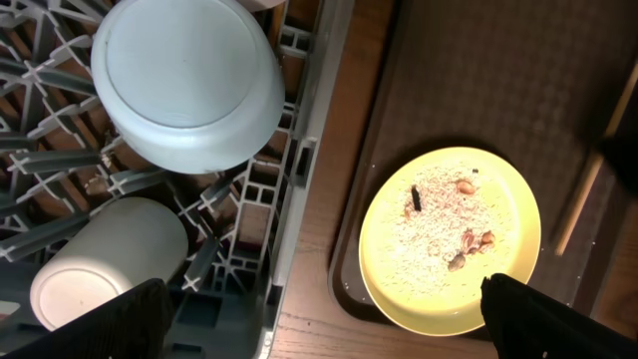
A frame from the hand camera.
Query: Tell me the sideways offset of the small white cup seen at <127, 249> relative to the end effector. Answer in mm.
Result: 122 millimetres to the left
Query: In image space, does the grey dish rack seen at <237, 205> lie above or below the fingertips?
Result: above
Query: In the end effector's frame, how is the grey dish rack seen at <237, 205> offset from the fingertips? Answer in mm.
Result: 72 millimetres to the left, then 71 millimetres down, then 170 millimetres forward
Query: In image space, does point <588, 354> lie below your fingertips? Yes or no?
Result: yes
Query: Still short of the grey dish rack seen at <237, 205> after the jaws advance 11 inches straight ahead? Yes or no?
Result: no
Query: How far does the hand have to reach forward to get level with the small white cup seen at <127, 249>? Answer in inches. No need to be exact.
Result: 4 inches
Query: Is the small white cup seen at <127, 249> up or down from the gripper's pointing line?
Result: down
